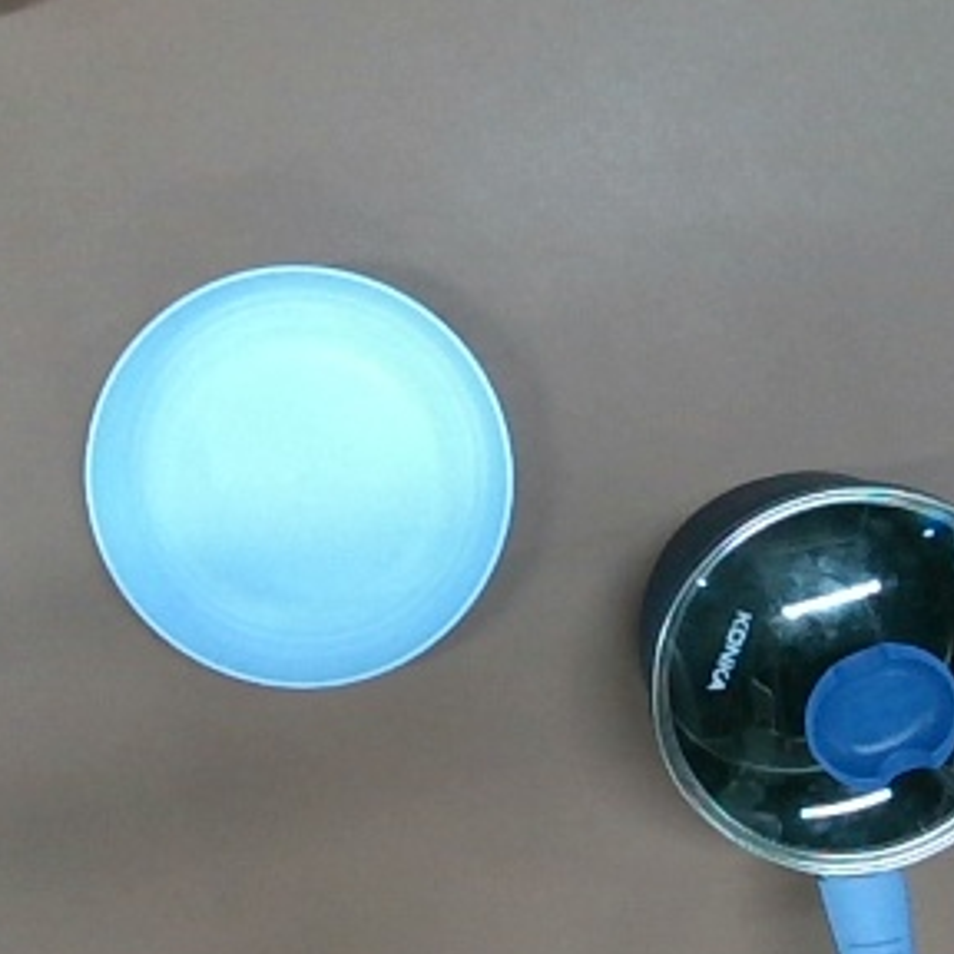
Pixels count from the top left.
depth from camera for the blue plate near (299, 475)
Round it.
approx. 24 inches
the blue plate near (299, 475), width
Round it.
approx. 8 inches
